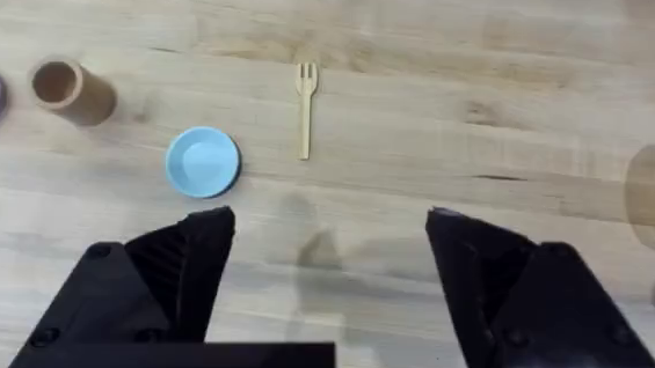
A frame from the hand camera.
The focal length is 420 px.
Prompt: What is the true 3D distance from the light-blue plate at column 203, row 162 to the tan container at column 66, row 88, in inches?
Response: Roughly 6.6 inches in a straight line.

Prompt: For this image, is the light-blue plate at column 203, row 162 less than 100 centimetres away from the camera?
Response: Yes.

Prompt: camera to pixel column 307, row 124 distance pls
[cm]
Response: I'd estimate 47.0 centimetres.

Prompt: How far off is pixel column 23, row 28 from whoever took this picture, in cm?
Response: I'd estimate 49.7 centimetres.

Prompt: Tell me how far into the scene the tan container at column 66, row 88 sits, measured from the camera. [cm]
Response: 45.9 centimetres from the camera.

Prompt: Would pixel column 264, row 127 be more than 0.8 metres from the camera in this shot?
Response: No.

